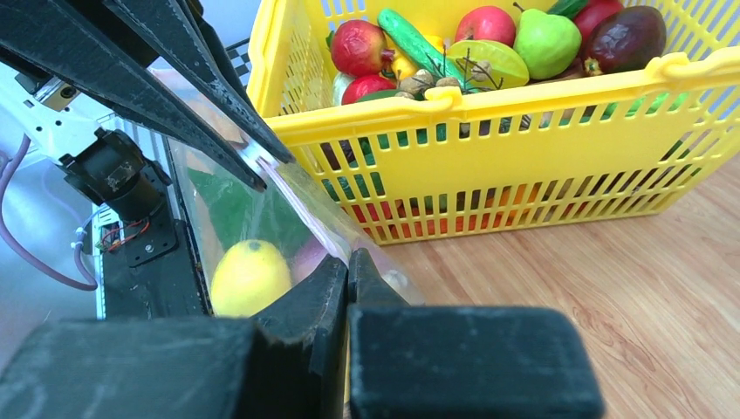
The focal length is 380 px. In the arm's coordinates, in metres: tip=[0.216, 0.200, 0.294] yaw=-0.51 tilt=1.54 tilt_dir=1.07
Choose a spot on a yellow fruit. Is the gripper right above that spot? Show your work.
Yellow fruit: at (510, 73)
Going straight down, the gripper lands at: (351, 252)
Gap right in the picture ≈ 0.148 m
Gap up in the picture ≈ 0.295 m
Picture right, in the arm's axes = (cos(yaw), sin(yaw)) = (cos(-0.51), sin(-0.51)) = (0.873, -0.488)
Picture up, in the arm's axes = (-sin(yaw), cos(yaw)) = (0.488, 0.873)
Move = gap right × picture right + gap up × picture up = 0.148 × (0.873, -0.488) + 0.295 × (0.488, 0.873) = (0.273, 0.185) m
New position = tip + move = (0.216, 0.200) + (0.273, 0.185) = (0.489, 0.385) m
Length of the move = √(0.273² + 0.185²) = 0.330 m
Lined up (within 0.02 m)? 0.330 ≥ 0.02, so no
